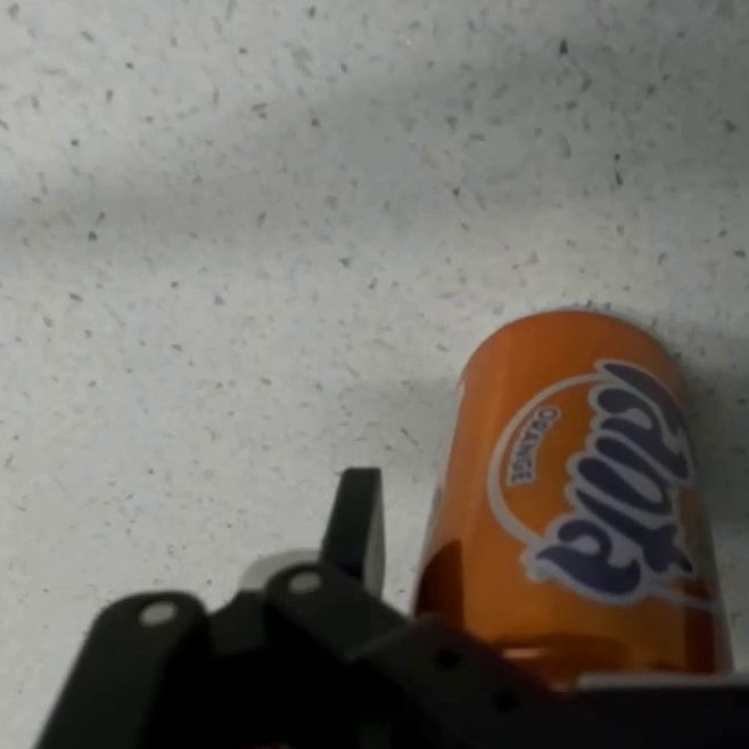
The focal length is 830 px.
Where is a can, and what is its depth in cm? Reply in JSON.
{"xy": [570, 553], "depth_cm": 13.4}
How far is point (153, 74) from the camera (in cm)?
17.1
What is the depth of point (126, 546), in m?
0.264
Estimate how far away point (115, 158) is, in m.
0.183
